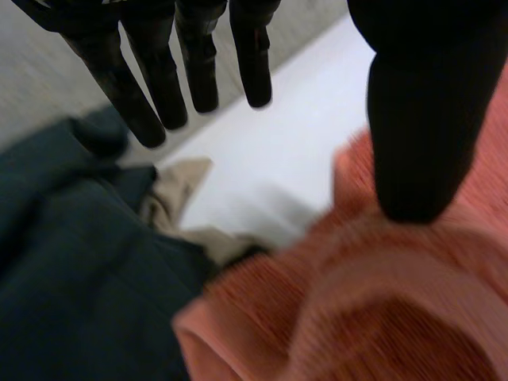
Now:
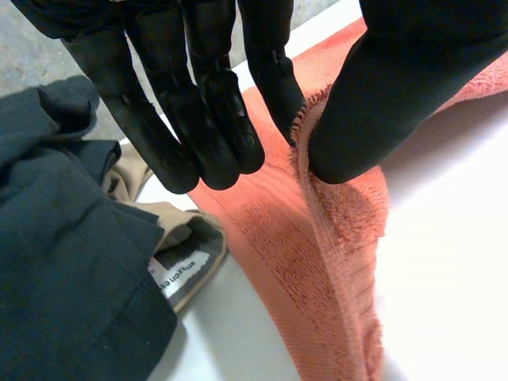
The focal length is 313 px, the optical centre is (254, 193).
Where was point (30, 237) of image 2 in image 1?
[65, 287]
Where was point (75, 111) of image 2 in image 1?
[108, 138]
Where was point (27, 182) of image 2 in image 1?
[60, 222]
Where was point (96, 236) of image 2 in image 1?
[139, 278]
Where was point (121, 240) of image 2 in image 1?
[168, 279]
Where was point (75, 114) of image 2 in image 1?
[108, 141]
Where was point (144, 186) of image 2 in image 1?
[184, 208]
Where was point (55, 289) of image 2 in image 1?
[97, 350]
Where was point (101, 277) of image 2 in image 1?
[149, 329]
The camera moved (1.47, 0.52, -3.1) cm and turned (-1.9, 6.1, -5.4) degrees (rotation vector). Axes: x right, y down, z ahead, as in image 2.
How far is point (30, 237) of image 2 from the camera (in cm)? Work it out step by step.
Match in image 1: (65, 287)
Lens distortion: small
Corrected for the turn = (65, 287) rotated by (1.9, -6.1, 5.4) degrees = (10, 262)
Disparity in y = 262 − 237 = 25 px
Pixels from centre = 262 − 193 = 69 px
Depth = (focal length × move down − pixels from centre × move ahead) ÷ disparity = (313 × 0.52 − 69 × (-3.1)) ÷ 25 = (162.76 − (-213.9)) ÷ 25 = 376.66 ÷ 25 = 15.1 cm
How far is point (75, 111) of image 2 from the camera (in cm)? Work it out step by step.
Match in image 1: (108, 138)
Lens distortion: small
Corrected for the turn = (108, 138) rotated by (1.9, -6.1, 5.4) degrees = (71, 108)
Disparity in x = 71 − 75 = -4 px, too small to triangulate
Estimated depth ≈ 29.7 cm
